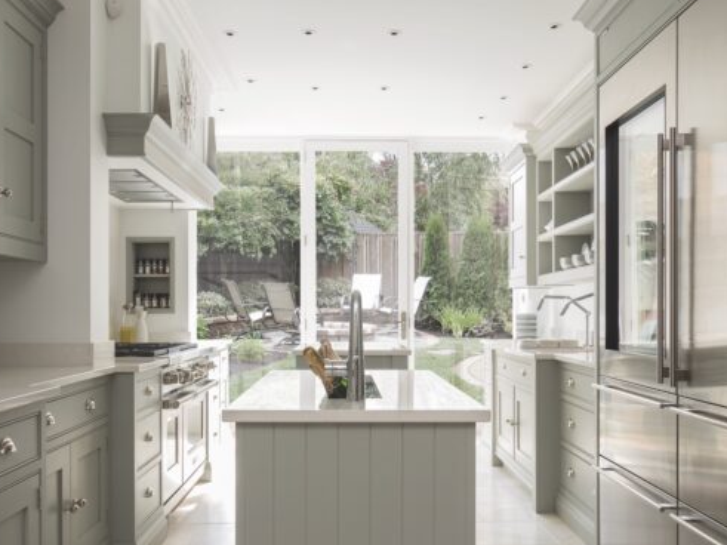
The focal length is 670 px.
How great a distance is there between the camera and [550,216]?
5479 mm

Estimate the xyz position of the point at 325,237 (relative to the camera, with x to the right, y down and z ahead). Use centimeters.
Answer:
(-37, -32, 643)

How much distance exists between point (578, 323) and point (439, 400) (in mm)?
3596

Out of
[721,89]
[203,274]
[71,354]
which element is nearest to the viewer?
[721,89]

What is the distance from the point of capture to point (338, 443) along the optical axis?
1.80 meters

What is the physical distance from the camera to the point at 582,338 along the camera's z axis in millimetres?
5205

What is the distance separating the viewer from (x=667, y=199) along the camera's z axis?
243cm

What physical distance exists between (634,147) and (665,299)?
748mm

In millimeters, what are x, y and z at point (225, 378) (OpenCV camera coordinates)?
(-1155, 892, 5581)

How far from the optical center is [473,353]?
256 inches

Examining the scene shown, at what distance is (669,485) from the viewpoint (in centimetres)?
237

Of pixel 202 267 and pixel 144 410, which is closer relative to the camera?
pixel 144 410

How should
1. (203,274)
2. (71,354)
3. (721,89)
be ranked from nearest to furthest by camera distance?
(721,89) → (71,354) → (203,274)

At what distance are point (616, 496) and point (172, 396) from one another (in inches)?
88.4

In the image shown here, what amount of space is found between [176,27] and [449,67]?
1830mm

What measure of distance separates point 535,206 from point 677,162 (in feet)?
10.4

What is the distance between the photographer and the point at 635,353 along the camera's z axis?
270cm

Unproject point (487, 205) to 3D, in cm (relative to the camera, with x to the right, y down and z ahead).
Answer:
(120, -64, 660)

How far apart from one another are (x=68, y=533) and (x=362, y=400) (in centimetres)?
136

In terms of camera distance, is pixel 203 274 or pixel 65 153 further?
pixel 203 274

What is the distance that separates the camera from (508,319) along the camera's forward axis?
21.4ft

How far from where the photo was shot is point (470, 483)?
5.94 ft
